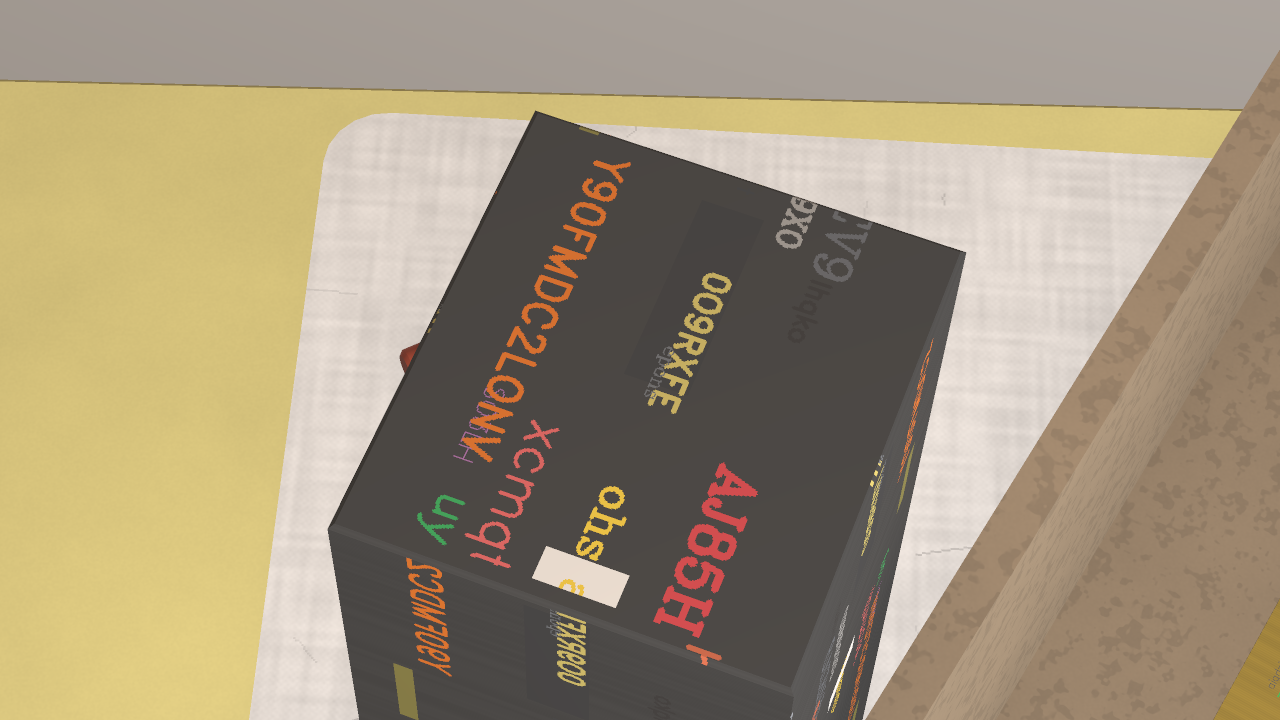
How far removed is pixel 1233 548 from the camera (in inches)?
24.75

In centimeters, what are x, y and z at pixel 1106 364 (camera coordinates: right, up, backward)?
(8.5, -0.1, -51.6)

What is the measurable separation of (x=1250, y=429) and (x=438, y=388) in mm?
288

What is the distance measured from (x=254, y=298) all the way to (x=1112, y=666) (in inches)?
8.44

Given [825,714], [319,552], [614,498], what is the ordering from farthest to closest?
[319,552] > [825,714] > [614,498]

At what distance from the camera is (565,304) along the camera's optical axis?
0.418m

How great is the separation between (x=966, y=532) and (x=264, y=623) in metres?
0.157

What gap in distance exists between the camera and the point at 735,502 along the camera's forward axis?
0.402m

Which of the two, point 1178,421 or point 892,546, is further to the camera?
point 1178,421

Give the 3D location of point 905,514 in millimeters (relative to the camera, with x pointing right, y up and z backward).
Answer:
(46, -27, -492)

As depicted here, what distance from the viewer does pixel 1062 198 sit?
679 millimetres

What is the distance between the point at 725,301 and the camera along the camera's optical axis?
0.419 meters

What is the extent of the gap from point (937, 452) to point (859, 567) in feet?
0.719

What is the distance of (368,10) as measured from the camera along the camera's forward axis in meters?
1.035

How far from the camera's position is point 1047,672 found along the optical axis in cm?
61.3

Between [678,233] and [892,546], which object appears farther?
[892,546]

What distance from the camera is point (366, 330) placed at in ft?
2.153

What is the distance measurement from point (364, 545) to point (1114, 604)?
0.871 ft

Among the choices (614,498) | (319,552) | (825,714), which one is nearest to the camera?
(614,498)

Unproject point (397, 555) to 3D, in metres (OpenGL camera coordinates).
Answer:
(-0.034, -0.028, -0.398)

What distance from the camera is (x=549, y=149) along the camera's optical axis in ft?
1.417

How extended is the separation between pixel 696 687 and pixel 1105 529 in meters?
0.245
